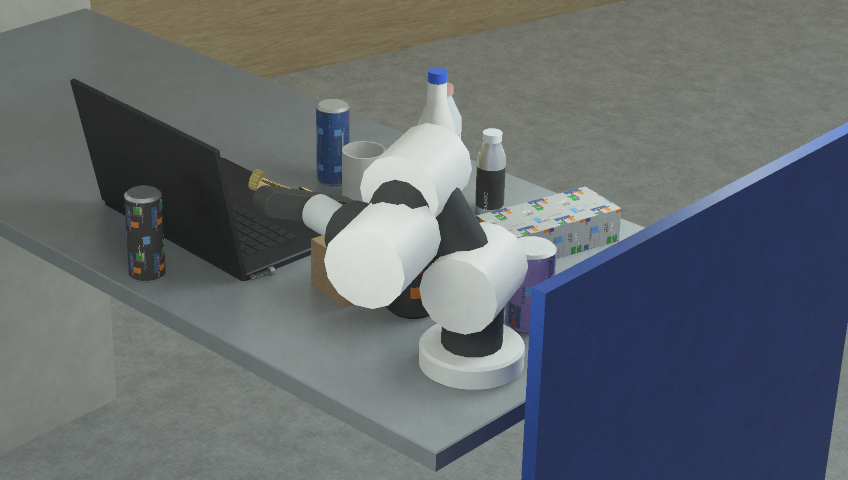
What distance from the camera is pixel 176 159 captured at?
2553 mm

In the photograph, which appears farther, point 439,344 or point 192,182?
point 192,182

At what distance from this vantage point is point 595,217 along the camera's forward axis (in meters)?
2.683

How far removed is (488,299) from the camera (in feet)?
7.445

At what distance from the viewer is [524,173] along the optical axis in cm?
518.9

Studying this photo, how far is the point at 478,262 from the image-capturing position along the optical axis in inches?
89.29

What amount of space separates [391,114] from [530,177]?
607 mm

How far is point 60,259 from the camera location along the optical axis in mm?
2664

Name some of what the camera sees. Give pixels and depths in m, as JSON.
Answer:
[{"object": "bottle", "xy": [490, 173], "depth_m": 2.757}]

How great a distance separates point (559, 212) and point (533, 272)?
283 millimetres

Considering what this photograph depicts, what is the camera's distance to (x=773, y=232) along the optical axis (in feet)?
7.609

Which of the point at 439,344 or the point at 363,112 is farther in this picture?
the point at 363,112

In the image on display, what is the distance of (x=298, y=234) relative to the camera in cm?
270.2

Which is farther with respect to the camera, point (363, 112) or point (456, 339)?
point (363, 112)

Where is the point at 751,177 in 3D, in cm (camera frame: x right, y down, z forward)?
(41.3, -7.9, 225.1)

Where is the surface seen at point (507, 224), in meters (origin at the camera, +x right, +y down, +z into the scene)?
(0.124, -0.023, 2.647)

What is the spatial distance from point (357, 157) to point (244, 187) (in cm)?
18.7

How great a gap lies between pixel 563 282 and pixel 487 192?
31.22 inches
